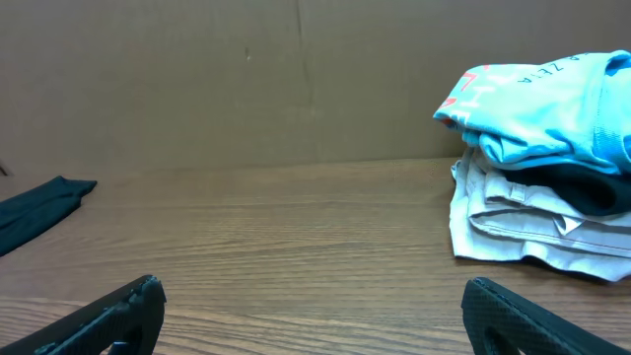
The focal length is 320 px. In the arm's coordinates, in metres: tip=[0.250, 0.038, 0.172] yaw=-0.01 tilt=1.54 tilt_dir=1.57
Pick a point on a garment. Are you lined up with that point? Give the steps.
Garment: at (542, 113)
Where the gripper would land if lowered vertically: below the picture
Gap right in the picture ~ 0.214 m
Gap up in the picture ~ 0.227 m
Picture right, in the arm's axes = (cos(yaw), sin(yaw)) = (cos(-0.01), sin(-0.01)) = (1.000, -0.010)
Picture up, in the arm's axes = (-sin(yaw), cos(yaw)) = (0.010, 1.000)
Move = gap right * picture right + gap up * picture up = 0.214 * (1.000, -0.010) + 0.227 * (0.010, 1.000) = (0.216, 0.225) m
New position = tip + move = (0.250, 0.038) + (0.216, 0.225) = (0.466, 0.263) m
Distance to move = sqrt(0.216**2 + 0.225**2) = 0.312 m
Lined up (within 0.02 m)? 0.312 >= 0.02, so no
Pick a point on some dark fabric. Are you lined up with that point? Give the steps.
Dark fabric: at (596, 191)
Where the gripper would land if lowered vertically: below the picture
Gap right in the picture ~ 0.233 m
Gap up in the picture ~ 0.169 m
Picture right, in the arm's axes = (cos(yaw), sin(yaw)) = (cos(-0.01), sin(-0.01)) = (1.000, -0.010)
Picture up, in the arm's axes = (-sin(yaw), cos(yaw)) = (0.010, 1.000)
Move = gap right * picture right + gap up * picture up = 0.233 * (1.000, -0.010) + 0.169 * (0.010, 1.000) = (0.235, 0.167) m
New position = tip + move = (0.250, 0.038) + (0.235, 0.167) = (0.485, 0.205) m
Distance to move = sqrt(0.235**2 + 0.167**2) = 0.288 m
Lined up (within 0.02 m)? 0.288 >= 0.02, so no
